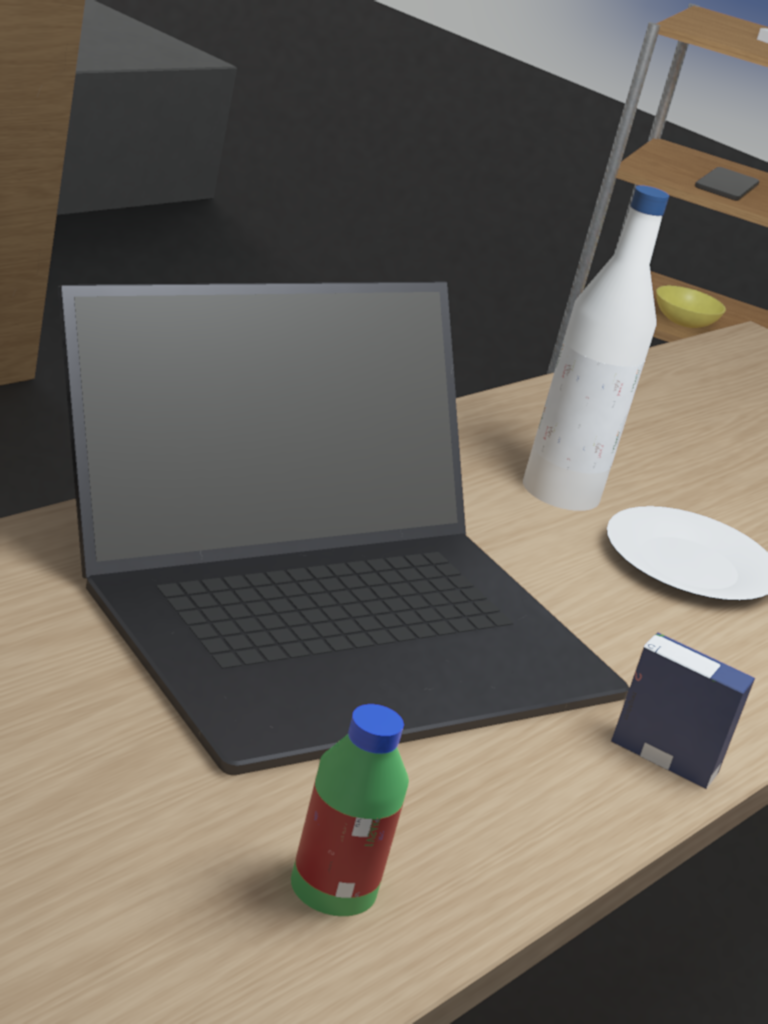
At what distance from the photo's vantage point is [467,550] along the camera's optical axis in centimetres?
142.4

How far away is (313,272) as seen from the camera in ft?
12.874

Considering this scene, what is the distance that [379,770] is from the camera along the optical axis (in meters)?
0.965

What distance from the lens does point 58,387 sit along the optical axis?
3083mm

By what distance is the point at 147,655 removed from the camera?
46.49 inches

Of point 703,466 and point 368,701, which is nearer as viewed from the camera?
point 368,701

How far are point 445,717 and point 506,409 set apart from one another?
611 millimetres

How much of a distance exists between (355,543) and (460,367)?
7.380ft

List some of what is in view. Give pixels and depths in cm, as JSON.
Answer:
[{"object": "box", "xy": [682, 709], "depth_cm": 119.6}, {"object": "laptop", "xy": [297, 517], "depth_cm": 135.7}]

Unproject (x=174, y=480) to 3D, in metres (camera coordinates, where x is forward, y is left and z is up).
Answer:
(1.296, 0.163, 0.024)

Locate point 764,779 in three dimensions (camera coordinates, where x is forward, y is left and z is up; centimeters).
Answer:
(123.6, -28.2, -19.8)

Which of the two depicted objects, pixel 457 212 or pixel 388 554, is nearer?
pixel 388 554

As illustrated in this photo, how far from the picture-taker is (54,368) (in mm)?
3151

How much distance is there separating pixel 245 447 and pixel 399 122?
163.78 inches

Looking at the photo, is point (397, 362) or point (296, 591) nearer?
point (296, 591)

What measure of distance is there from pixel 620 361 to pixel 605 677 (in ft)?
1.104

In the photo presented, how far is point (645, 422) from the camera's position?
1.796 meters

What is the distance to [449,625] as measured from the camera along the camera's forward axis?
1.308 m
